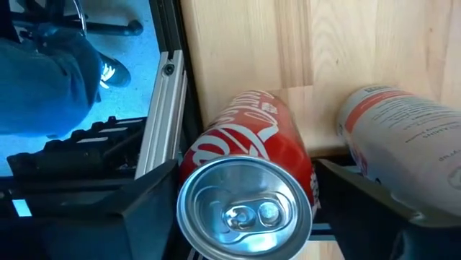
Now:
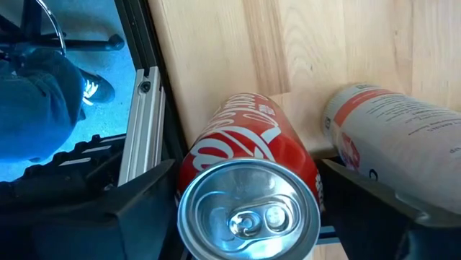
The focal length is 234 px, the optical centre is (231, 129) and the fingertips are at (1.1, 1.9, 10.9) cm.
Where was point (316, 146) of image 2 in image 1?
[331, 143]
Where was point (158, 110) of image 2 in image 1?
[180, 93]
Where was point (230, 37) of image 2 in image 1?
[257, 25]
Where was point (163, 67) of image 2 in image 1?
[187, 51]
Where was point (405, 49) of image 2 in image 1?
[439, 49]
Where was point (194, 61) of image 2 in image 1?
[218, 47]
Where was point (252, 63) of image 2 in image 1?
[277, 52]
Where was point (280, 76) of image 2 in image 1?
[304, 67]
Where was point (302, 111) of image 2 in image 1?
[322, 106]
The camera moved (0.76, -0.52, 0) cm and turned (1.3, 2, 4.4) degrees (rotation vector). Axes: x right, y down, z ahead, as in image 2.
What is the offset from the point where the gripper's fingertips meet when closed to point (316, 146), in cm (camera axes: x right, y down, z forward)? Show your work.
Same point in image 1: (331, 143)
Lens distortion: small
Corrected for the turn = (331, 143) rotated by (-1.3, -2, -4.4) degrees = (323, 141)
Disparity in x = 323 - 316 = 7 px, too small to triangulate
Depth ≈ 18.8 cm
Right of the camera = (x - centre x) * depth / focal length = (316 - 231) * 18.8 / 234 = 6.8 cm
Down from the camera = (y - centre y) * depth / focal length = (146 - 129) * 18.8 / 234 = 1.4 cm
Offset = (right, down, depth) - fingertips = (6.8, 1.4, 18.8) - (1.1, 1.9, 10.9) = (5.7, -0.5, 7.9) cm
Between the fingers? no
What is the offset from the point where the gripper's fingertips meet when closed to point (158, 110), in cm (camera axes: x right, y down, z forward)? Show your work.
Same point in image 1: (180, 93)
Lens distortion: small
Corrected for the turn = (180, 93) rotated by (-1.3, -2, -4.4) degrees = (169, 102)
Disparity in x = 169 - 158 = 11 px
Pixels from centre = 169 - 231 = -62 px
Depth = (focal length * move right - pixels from centre * move ahead) / disparity = (234 * 0.76 - (-62) * 0) / 11 = (177.84 - 0) / 11 = 177.84 / 11 = 16.2 cm
Right of the camera = (x - centre x) * depth / focal length = (158 - 231) * 16.2 / 234 = -5.1 cm
Down from the camera = (y - centre y) * depth / focal length = (110 - 129) * 16.2 / 234 = -1.3 cm
Offset = (right, down, depth) - fingertips = (-5.1, -1.3, 16.2) - (1.1, 1.9, 10.9) = (-6.2, -3.2, 5.3) cm
Between the fingers? no
